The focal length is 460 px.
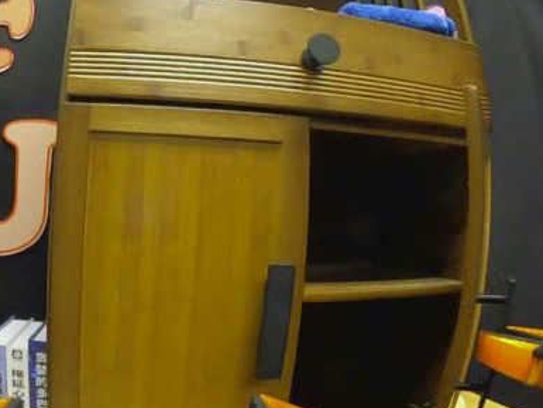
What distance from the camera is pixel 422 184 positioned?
2.454 feet

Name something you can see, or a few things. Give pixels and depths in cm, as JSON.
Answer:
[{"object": "inner shelf", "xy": [378, 288], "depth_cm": 57.9}, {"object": "wooden shoe cabinet", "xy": [229, 79], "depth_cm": 49.5}, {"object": "dark vertical handle", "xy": [277, 322], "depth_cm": 47.6}, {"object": "drawer knob", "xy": [320, 52], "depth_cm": 48.9}, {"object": "blue cloth", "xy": [391, 14], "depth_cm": 60.3}]

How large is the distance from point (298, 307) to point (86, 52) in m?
0.41

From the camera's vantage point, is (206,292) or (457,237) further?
(457,237)

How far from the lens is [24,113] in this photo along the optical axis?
0.82 metres

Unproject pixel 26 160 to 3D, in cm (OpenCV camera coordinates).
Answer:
(-50.3, -10.3, 82.7)

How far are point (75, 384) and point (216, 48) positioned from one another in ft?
1.55

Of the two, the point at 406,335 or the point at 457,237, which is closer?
the point at 457,237

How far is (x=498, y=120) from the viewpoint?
1139mm

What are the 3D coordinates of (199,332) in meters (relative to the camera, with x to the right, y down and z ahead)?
(-0.075, 0.166, 0.489)

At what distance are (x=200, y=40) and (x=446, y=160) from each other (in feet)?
1.39

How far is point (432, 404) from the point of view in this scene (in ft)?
2.11

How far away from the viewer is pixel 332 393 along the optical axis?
819 millimetres

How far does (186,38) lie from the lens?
1.599 ft

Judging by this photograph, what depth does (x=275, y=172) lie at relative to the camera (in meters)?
0.51

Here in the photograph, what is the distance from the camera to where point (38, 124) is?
829 millimetres

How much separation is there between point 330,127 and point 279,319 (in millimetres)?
260

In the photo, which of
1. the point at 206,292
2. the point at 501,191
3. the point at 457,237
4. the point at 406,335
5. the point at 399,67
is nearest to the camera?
the point at 206,292
